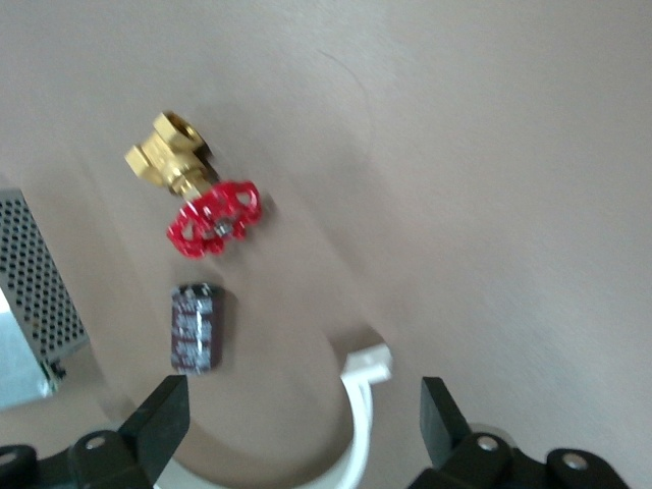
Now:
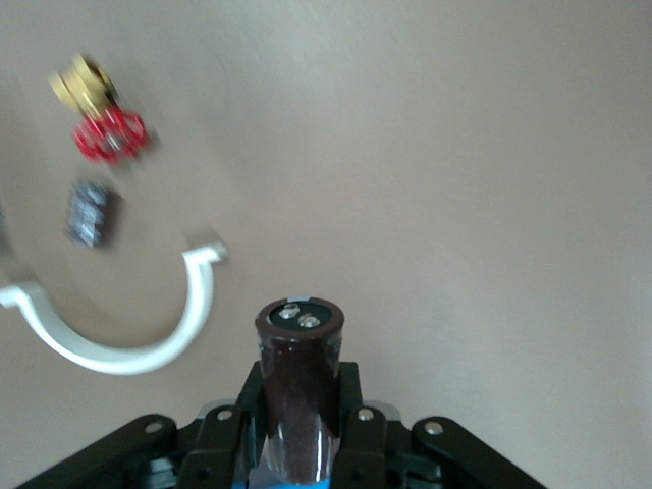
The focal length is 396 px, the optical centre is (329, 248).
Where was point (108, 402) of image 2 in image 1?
out of view
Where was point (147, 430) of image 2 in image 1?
on the gripper
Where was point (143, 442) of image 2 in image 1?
on the gripper
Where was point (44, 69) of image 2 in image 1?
[115, 139]
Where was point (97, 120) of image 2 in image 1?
[196, 201]
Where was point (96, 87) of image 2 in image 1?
[185, 150]
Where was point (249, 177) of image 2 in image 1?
[414, 243]
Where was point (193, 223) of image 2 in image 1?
[336, 319]
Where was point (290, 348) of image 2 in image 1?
moved
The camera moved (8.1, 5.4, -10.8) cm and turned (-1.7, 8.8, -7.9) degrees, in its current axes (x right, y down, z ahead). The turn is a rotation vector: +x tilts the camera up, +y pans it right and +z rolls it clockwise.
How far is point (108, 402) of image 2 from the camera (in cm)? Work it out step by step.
Same point in image 1: out of view, so can't triangulate
Depth ≈ 37.8 cm
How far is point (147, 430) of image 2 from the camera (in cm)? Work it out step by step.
Same point in image 1: it moves with the camera, so can't triangulate
Depth ≈ 10.7 cm
